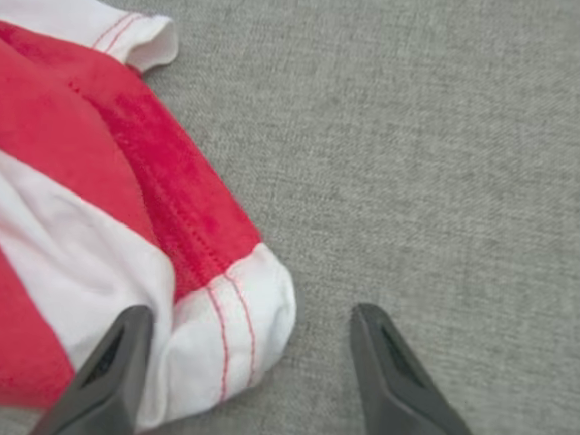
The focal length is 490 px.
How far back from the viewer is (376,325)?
0.098m

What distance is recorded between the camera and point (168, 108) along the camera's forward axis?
0.467 ft

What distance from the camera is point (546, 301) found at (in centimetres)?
10.7

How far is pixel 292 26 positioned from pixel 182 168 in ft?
0.200

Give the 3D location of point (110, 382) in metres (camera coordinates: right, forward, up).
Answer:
(-0.030, 0.078, -0.027)

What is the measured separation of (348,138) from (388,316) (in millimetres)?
51

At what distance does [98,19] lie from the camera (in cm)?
14.5

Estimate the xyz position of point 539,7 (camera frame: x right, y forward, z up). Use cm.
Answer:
(6.9, 15.2, 5.8)

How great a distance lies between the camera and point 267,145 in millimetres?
134

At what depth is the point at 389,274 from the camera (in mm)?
113

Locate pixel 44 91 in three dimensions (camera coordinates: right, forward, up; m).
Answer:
(-0.060, 0.121, 0.031)

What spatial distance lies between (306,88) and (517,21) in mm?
61

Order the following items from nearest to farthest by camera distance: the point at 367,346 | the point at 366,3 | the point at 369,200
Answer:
the point at 367,346, the point at 369,200, the point at 366,3

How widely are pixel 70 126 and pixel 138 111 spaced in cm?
1.8

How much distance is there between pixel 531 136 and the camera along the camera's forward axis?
0.421 ft

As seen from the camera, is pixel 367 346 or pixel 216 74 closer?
pixel 367 346

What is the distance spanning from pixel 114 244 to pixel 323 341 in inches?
1.98

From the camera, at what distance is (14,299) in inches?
4.11

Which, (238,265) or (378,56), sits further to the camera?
(378,56)

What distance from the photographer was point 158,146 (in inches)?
4.91

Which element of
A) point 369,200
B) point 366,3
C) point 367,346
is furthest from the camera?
point 366,3

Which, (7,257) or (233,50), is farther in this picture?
(233,50)

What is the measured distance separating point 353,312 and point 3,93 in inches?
3.84
